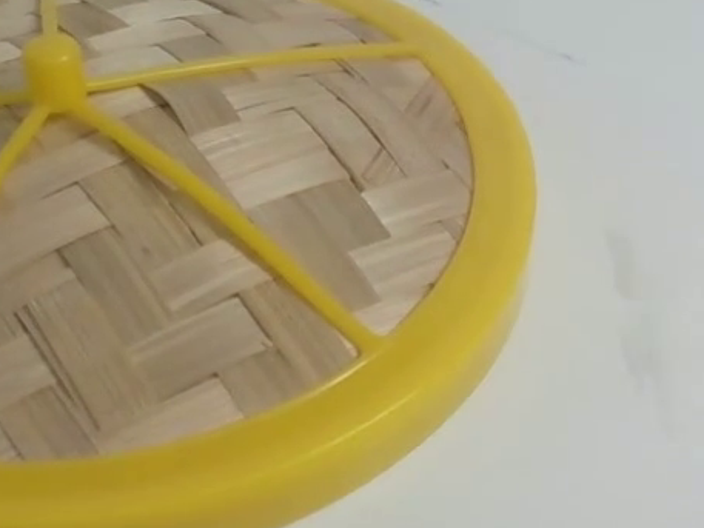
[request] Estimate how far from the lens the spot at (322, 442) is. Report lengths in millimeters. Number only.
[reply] 267
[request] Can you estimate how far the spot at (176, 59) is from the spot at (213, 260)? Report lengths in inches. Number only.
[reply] 2.8
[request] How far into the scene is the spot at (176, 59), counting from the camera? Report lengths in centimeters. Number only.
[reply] 34.2
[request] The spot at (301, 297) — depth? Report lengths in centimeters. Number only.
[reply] 28.9
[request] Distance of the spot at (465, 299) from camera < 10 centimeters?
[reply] no
